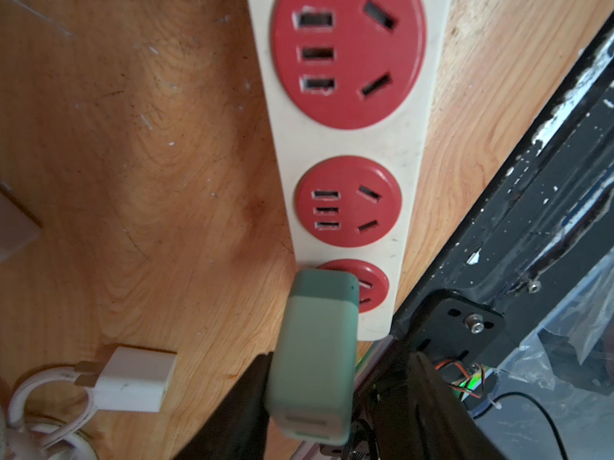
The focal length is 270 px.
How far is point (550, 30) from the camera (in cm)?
12.4
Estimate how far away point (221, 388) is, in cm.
19.9
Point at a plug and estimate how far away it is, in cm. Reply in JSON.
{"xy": [129, 386], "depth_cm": 15.2}
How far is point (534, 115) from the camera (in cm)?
14.1
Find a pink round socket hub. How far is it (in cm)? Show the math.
Pixel: (347, 40)
Edge pixels: (274, 58), (423, 58)
Size in pixels = 423 - 274 = 149 px
True size ≈ 3.4 cm
Distance from the camera = focal length * true size / size in pixels = 270 * 3.4 / 149 = 6.2 cm
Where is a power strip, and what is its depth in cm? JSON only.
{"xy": [389, 142], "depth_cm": 7.3}
